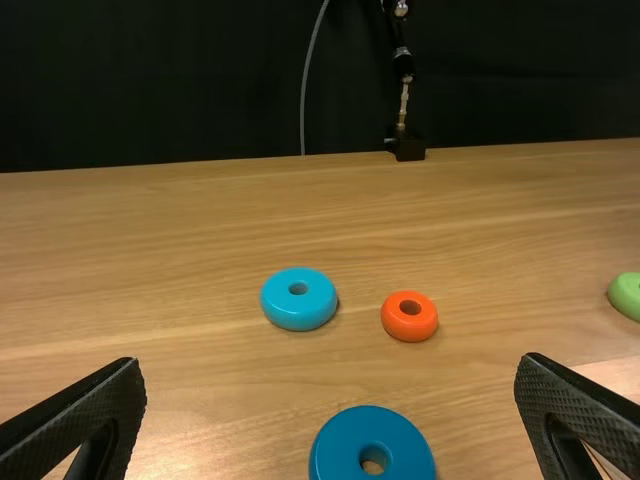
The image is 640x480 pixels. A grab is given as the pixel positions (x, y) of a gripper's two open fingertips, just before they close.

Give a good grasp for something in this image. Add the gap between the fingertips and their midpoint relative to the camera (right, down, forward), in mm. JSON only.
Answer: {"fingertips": [[366, 313], [450, 332]], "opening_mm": 65, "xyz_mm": [66, 66, 304]}

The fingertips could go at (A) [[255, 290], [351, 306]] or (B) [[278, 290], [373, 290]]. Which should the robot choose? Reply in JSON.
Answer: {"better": "A", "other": "finger_hits_object"}

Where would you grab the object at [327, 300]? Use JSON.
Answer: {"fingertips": [[248, 306], [349, 303]]}

